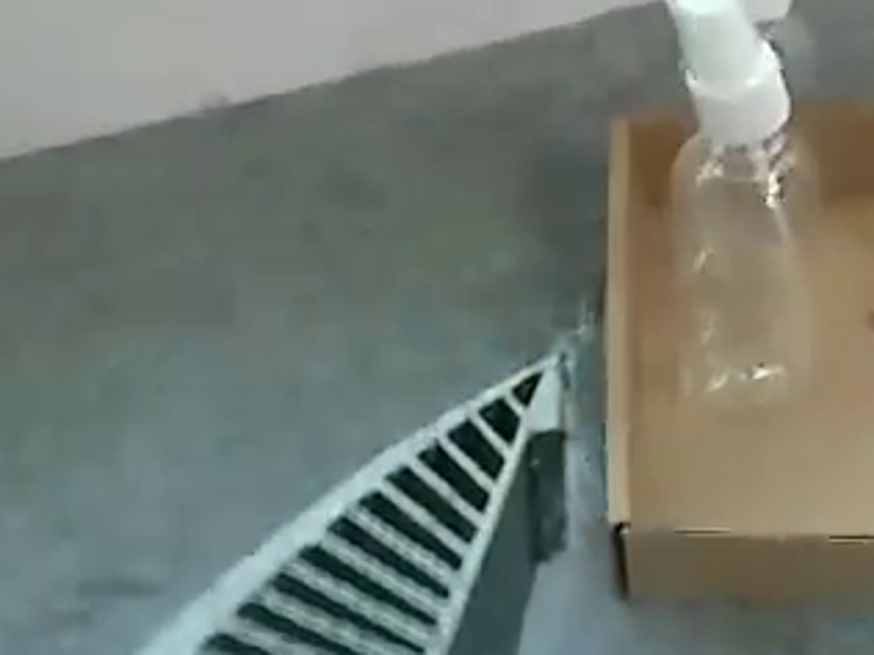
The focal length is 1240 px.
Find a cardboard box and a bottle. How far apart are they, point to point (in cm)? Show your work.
Cardboard box: pixel (778, 504), depth: about 35.4 cm
Bottle: pixel (739, 175), depth: about 31.6 cm
Difference in the image plane: about 9.4 cm
Depth difference = 35.4 - 31.6 = 3.8 cm
Total distance = sqrt(difference in the image plane^2 + depth difference^2) = sqrt(9.4^2 + 3.8^2) = 10.1 cm
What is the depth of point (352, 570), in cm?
9.9
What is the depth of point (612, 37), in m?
0.50
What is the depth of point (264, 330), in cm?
41.4
